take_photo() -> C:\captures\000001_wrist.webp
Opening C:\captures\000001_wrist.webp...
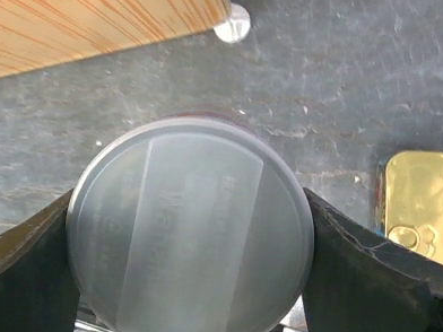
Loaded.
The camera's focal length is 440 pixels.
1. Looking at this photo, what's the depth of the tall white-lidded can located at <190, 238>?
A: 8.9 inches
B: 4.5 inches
B
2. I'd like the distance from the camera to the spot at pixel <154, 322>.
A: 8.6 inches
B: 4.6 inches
B
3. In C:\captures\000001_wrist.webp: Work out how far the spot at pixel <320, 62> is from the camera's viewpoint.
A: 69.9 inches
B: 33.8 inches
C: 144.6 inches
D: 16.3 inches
D
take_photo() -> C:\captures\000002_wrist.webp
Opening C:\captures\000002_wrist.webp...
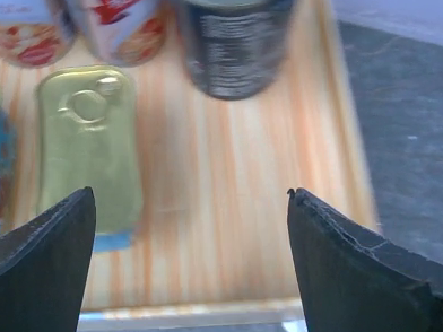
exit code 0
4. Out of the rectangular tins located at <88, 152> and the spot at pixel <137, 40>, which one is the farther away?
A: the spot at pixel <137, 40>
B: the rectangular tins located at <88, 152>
A
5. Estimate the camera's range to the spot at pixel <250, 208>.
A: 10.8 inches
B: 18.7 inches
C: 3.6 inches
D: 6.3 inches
A
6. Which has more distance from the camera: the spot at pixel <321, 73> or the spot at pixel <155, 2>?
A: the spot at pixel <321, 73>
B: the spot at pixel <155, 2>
A
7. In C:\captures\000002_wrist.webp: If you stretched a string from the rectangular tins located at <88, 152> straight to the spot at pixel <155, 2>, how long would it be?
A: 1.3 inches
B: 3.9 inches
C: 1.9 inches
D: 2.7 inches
B
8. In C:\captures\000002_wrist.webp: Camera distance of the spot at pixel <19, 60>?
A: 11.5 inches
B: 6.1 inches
A
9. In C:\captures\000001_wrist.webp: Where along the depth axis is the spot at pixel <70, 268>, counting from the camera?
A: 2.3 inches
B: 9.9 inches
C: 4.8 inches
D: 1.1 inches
C
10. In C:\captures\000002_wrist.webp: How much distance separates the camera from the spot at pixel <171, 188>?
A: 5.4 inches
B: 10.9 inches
B
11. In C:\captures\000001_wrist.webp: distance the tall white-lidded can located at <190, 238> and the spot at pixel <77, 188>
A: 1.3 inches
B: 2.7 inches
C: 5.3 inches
A
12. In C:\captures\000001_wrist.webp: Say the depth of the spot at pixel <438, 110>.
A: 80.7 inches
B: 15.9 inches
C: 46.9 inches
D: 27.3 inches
B
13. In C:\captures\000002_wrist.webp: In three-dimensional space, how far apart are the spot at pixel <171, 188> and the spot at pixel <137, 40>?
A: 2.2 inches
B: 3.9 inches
B
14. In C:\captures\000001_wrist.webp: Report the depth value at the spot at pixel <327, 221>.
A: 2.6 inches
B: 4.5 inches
B
